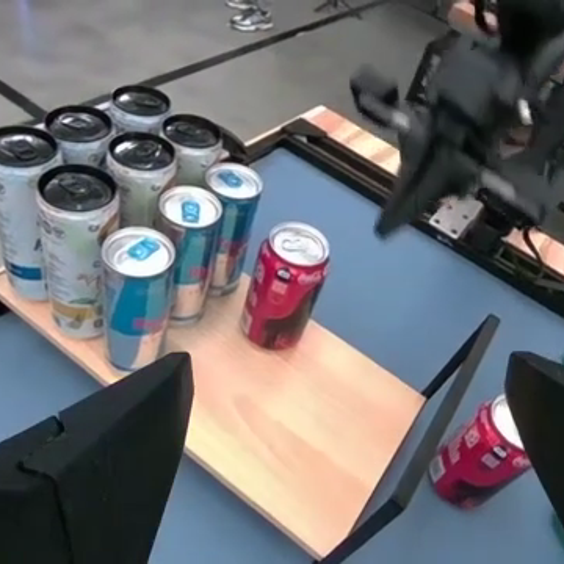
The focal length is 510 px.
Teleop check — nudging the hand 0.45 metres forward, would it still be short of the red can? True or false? False
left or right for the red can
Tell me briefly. It's left for the red can.
